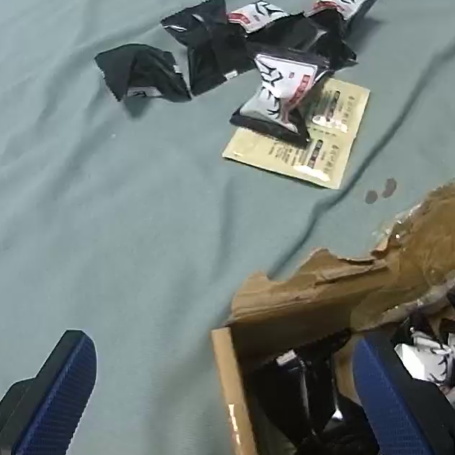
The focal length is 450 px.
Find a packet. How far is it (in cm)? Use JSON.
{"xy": [293, 73], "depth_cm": 26.7}
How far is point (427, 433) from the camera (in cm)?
7.4
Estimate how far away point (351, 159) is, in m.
0.274
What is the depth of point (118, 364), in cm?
22.8
